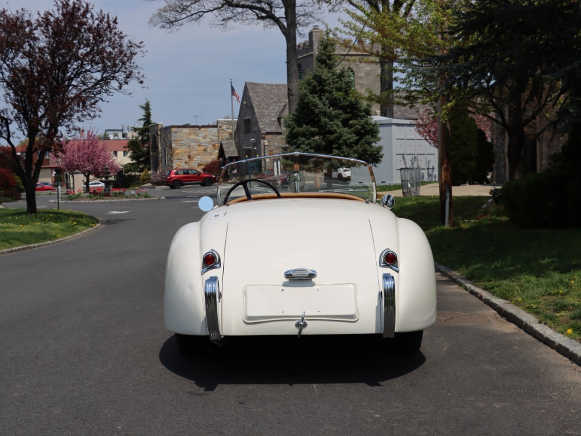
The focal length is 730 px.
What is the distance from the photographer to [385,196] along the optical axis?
6.52 meters

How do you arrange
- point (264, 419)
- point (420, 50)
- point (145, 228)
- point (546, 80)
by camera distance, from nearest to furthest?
1. point (264, 419)
2. point (546, 80)
3. point (420, 50)
4. point (145, 228)

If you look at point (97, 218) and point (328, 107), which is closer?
point (97, 218)

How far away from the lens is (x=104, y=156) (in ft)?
216

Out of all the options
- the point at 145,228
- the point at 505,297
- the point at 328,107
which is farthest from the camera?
the point at 328,107

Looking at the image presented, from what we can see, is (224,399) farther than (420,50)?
No

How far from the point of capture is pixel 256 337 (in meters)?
5.80

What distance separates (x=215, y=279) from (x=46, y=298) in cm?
499

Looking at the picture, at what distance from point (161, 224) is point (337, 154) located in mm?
16088

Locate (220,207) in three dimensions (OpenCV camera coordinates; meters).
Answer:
(-0.61, -0.09, 6.27)

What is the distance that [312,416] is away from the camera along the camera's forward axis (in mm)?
4301

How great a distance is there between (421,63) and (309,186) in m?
6.45

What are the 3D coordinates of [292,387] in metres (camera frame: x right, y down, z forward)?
(0.02, 1.15, 4.93)

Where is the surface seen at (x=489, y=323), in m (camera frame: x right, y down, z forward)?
(1.93, 1.03, 7.07)

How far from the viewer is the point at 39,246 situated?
1852cm

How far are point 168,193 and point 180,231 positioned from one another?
4716 centimetres

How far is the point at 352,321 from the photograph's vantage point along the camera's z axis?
483 centimetres

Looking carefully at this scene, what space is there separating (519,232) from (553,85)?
2.54 m

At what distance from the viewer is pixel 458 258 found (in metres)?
11.5

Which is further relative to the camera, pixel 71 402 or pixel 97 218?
pixel 97 218

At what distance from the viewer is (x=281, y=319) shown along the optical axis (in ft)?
15.8

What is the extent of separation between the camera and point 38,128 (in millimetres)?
25218

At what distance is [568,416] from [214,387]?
2.26 meters
